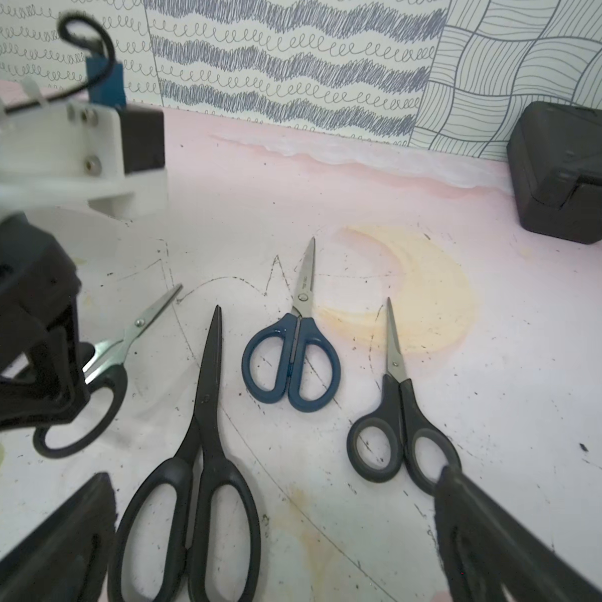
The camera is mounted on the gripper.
- Along the approach direction, how far is the scissors at <294, 329> past the fingertips? (in centimetres)
- 15.2 cm
- I need to line up with the scissors at <294, 329>. How far sideways? (in centimetres)
- right by 1.5 cm
